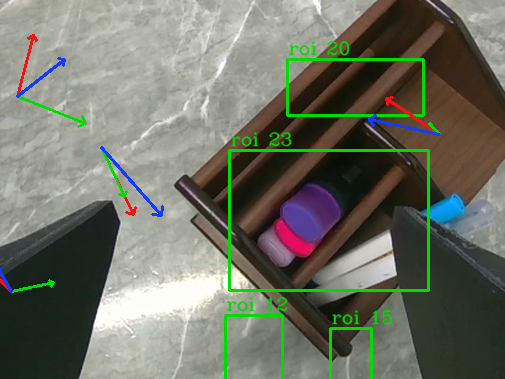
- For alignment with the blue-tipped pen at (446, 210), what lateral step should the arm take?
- right 105 mm
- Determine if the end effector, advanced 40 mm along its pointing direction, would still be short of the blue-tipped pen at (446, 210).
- yes
